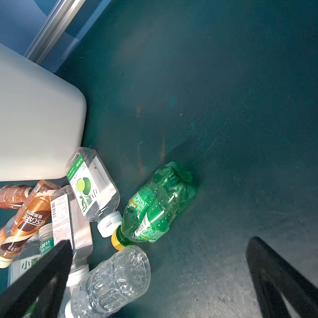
Hey, is the hand aimed at the green bottle near (155,209) to within about 40mm?
A) Yes
B) No
-> B
How far forward of the tool tip is the green bottle near (155,209), along the tool axis?
A) 110mm
B) 502mm
C) 235mm
-> A
